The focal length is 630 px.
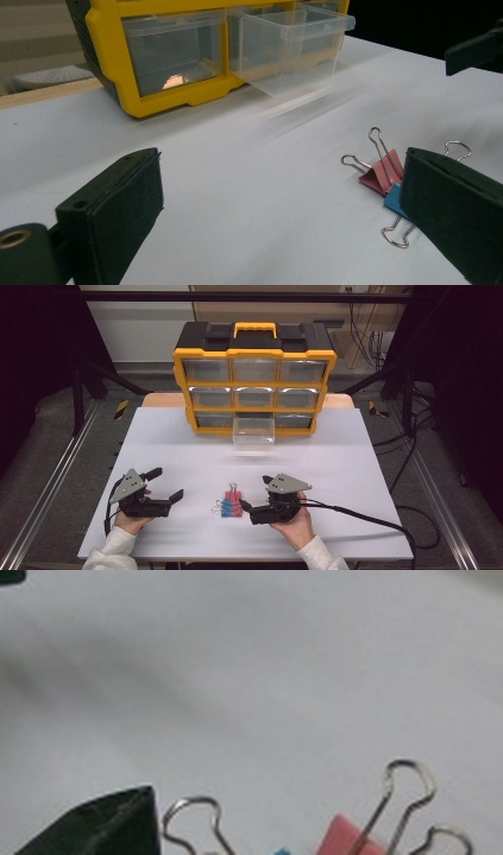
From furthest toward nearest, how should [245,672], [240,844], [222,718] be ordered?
1. [245,672]
2. [222,718]
3. [240,844]

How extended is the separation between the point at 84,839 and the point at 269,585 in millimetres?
315

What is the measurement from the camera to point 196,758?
0.269 meters

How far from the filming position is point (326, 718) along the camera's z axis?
27.1 cm

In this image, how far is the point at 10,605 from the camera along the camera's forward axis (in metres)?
0.420

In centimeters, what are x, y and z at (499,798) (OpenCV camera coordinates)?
(8.9, 3.1, 21.2)

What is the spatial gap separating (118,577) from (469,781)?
0.281 metres

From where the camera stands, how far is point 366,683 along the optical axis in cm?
28.5

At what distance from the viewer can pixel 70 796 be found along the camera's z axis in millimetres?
267

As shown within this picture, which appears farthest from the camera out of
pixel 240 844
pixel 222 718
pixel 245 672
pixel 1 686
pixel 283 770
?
pixel 1 686

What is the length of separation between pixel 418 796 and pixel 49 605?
274mm

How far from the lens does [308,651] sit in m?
0.315

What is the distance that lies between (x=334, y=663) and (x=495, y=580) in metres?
0.110

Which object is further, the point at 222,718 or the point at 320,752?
the point at 222,718

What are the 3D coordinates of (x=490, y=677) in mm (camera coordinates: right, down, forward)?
(107, -16, 269)

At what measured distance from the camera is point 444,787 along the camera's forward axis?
22.4 cm

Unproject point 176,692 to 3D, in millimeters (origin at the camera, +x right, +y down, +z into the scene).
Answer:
(-34, -9, 311)

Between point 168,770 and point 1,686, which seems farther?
point 1,686

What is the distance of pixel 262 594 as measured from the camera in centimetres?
37.3

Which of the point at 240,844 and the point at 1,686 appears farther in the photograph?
the point at 1,686

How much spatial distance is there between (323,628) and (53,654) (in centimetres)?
14.5

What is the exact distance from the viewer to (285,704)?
0.938 feet

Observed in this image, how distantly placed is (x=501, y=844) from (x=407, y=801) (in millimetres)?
39
